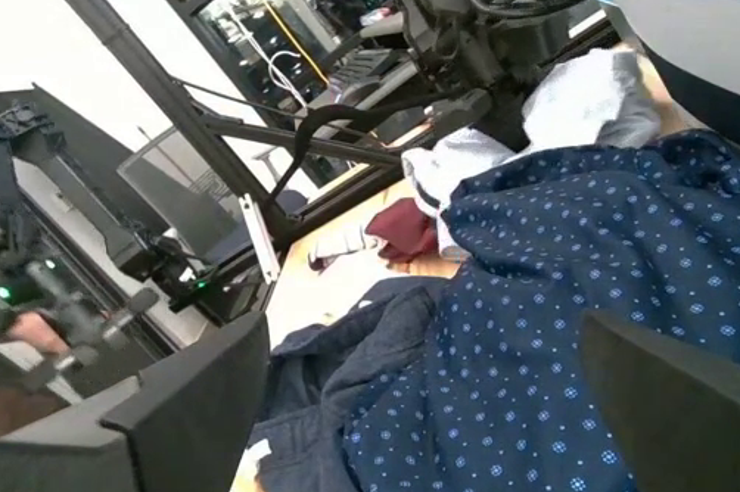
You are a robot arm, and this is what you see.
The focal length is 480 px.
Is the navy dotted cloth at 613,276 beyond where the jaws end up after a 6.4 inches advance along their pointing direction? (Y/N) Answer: N.
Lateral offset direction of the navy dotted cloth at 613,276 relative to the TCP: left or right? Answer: right
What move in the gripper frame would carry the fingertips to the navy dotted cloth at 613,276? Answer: 3.7 inches to the right, then 1.3 inches down, then 4.1 inches forward.
